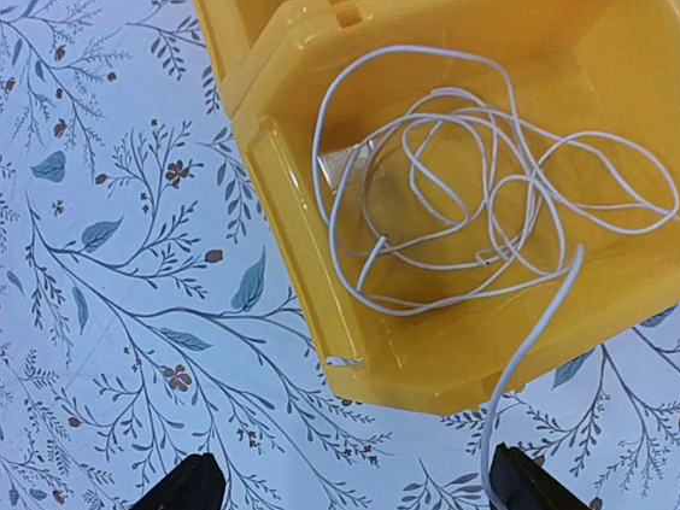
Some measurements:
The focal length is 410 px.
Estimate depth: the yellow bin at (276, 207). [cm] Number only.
15.6

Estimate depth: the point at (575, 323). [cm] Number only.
10.6

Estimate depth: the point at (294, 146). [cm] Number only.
14.3

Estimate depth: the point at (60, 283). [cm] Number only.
20.6

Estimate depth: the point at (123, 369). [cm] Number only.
20.2

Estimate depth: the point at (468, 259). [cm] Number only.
17.6

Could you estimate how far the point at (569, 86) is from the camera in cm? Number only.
16.8

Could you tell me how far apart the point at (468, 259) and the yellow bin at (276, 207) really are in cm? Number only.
8.6

